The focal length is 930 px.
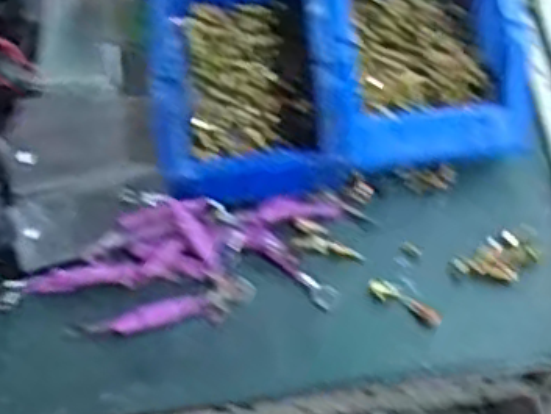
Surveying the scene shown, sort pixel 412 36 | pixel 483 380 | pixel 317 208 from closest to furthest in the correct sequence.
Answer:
pixel 483 380 < pixel 317 208 < pixel 412 36

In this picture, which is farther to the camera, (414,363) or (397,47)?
(397,47)

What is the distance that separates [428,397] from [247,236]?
0.14 metres

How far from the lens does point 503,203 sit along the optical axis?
20.96 inches

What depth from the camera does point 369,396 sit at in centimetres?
48.9

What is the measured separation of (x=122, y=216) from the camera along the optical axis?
1.739 ft

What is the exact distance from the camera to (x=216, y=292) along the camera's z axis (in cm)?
51.4

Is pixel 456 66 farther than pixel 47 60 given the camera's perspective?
No

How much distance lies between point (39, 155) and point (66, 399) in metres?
0.15

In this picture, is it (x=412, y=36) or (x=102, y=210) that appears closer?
(x=102, y=210)

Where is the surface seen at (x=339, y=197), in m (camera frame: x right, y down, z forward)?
(0.038, -0.005, 0.549)

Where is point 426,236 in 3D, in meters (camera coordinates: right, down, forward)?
(0.087, 0.017, 0.528)

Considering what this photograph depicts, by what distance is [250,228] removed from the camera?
0.53m

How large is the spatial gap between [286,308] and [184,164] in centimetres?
9.9

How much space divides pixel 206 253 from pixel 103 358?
0.266 ft

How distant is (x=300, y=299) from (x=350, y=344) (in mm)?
38

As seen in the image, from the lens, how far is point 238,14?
0.63m

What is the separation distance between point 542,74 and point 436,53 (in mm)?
87

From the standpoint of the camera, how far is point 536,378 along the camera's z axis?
482 mm

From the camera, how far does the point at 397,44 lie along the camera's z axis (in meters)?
0.60

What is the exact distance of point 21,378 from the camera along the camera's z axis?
1.637 feet

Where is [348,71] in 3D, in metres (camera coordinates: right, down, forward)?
(0.042, -0.075, 0.530)

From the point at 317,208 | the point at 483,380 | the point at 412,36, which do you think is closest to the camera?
the point at 483,380
